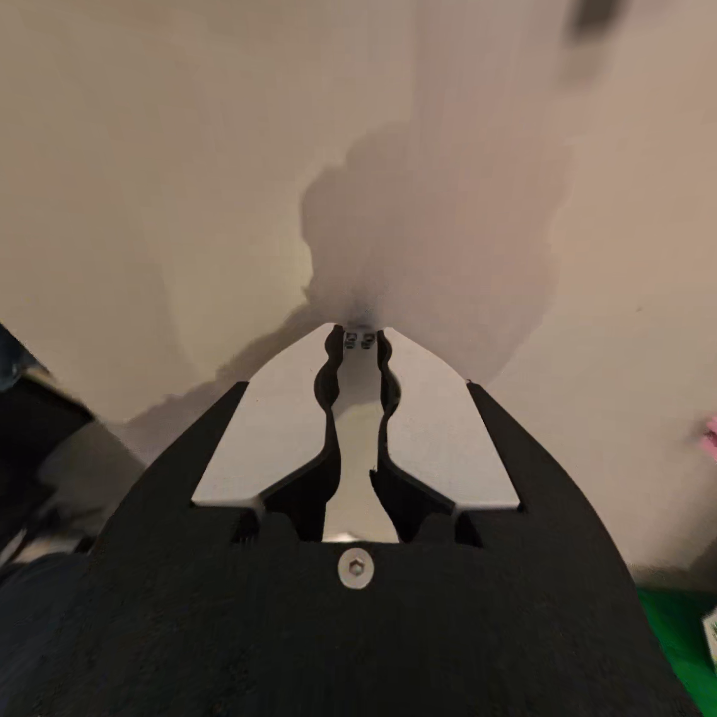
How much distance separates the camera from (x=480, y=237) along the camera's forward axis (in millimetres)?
126

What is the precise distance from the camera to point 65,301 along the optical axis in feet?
0.542

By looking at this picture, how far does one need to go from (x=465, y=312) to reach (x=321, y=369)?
8.3 centimetres

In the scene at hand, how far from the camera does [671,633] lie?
0.268m

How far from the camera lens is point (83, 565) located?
0.195 meters

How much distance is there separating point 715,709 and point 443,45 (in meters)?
0.448

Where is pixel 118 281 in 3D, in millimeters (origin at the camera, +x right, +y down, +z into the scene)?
(-119, -38, 155)

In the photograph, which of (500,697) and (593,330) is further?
(593,330)

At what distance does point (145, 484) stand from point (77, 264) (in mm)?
145

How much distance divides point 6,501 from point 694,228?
839 mm

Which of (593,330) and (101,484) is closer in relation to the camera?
(593,330)

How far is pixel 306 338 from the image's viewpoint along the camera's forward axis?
11.4cm

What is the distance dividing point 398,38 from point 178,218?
0.106 meters

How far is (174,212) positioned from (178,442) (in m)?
0.106

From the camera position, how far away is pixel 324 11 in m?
0.093

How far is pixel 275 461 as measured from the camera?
7.1 centimetres

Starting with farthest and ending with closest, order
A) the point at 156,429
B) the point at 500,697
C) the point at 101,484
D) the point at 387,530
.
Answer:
1. the point at 101,484
2. the point at 387,530
3. the point at 156,429
4. the point at 500,697

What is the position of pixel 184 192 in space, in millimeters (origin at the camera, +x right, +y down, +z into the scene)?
(-71, -68, 127)

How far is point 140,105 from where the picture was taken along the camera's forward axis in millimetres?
111

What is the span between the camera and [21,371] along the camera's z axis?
313 mm

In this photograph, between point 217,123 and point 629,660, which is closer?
point 629,660

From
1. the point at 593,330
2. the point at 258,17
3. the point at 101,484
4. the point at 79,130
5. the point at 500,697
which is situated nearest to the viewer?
the point at 500,697

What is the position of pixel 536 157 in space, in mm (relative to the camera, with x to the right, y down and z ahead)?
(63, -71, 109)
